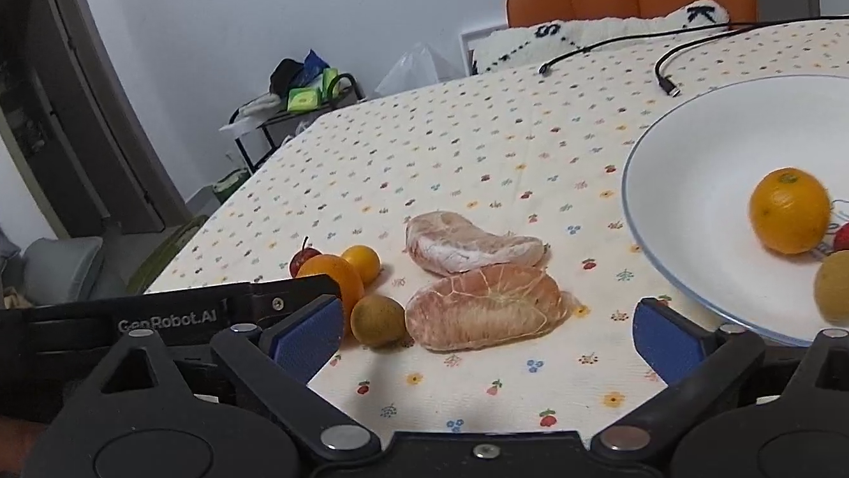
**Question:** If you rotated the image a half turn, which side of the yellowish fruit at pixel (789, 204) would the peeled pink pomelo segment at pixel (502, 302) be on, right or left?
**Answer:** right

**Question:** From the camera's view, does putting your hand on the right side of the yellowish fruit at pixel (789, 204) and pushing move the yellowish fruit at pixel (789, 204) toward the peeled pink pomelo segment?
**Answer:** yes

